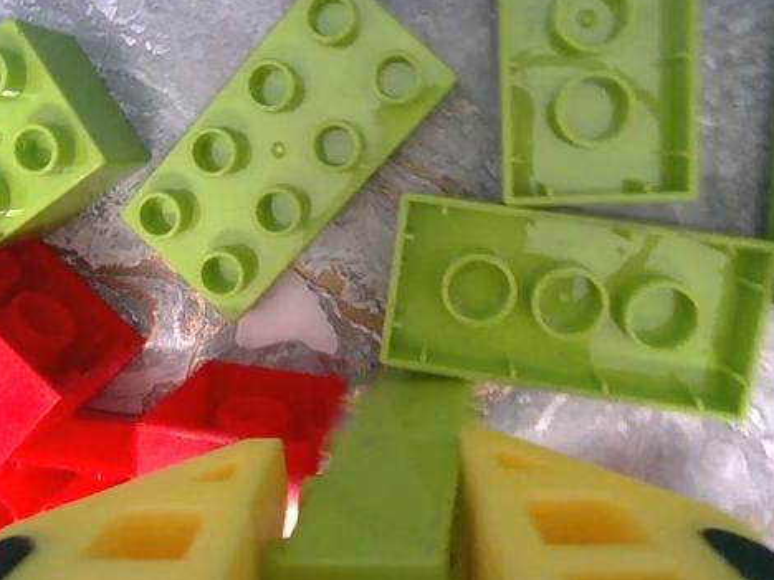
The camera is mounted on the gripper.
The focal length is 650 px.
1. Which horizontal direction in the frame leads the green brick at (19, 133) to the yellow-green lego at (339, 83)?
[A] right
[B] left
A
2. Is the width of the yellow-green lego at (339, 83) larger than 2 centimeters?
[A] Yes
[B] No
A
